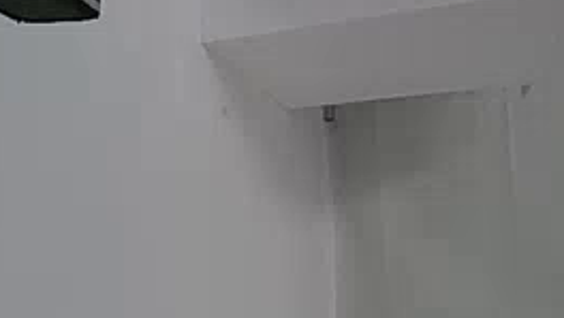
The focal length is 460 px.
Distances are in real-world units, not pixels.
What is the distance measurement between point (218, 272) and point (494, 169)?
2.115ft

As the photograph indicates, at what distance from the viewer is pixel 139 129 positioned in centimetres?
40.8

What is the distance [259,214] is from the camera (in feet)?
2.081

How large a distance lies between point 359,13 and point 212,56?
0.583 feet

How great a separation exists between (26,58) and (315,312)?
67.0 cm

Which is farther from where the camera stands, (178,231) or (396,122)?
(396,122)

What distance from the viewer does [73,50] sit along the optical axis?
13.60 inches

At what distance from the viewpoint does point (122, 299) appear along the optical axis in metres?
0.362

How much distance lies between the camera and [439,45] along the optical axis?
53.5 centimetres

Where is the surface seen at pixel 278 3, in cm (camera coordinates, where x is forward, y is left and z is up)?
(50.3, 0.2, 16.5)

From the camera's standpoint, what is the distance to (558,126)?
876mm

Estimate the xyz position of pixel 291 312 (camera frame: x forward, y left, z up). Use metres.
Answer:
(0.721, -0.016, -0.245)

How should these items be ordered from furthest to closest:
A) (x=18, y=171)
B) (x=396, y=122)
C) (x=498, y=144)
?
(x=396, y=122)
(x=498, y=144)
(x=18, y=171)

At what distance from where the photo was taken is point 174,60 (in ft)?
1.547

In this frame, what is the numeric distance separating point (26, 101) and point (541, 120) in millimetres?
897

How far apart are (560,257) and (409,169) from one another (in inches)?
13.43

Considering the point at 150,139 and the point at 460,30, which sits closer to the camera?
the point at 150,139

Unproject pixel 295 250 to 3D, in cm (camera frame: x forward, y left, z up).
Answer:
(76.2, -2.4, -15.3)

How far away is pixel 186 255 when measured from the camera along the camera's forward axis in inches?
17.93

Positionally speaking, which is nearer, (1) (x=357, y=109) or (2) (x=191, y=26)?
(2) (x=191, y=26)

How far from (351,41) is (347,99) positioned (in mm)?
216

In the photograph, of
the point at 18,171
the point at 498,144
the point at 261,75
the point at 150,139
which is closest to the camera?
the point at 18,171

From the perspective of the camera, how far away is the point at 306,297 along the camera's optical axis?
798 mm
